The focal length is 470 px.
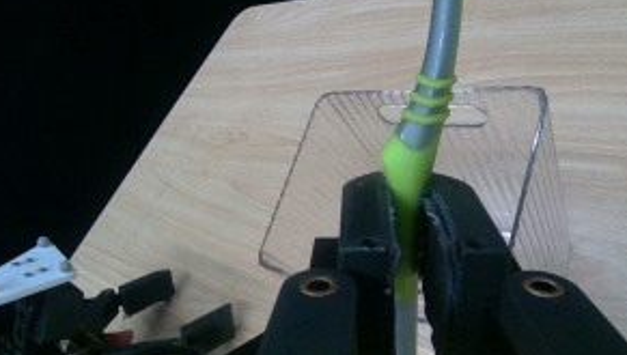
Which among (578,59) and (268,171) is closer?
(578,59)

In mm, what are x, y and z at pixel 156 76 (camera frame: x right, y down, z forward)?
(-375, -243, 1175)

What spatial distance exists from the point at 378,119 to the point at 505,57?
0.166 meters

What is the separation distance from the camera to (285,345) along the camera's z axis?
5.9cm

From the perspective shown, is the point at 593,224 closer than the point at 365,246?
No

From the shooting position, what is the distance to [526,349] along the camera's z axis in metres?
0.059

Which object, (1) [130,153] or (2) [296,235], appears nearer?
(2) [296,235]

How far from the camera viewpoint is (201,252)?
40.4cm

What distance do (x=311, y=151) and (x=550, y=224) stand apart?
0.113 meters

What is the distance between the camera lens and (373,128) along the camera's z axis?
0.238m

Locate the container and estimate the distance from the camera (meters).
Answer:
[505,151], 0.207 meters

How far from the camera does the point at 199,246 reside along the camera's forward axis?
41.1 cm

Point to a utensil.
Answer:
(408, 145)

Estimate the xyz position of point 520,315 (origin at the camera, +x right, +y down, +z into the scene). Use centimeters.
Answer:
(2.9, 1.9, 6.3)

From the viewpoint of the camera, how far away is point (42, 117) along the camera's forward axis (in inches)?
39.53

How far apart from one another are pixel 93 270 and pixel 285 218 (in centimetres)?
33.5

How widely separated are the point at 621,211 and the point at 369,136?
0.141m

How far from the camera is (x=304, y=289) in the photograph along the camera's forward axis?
0.071m

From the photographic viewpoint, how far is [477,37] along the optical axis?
1.202 feet
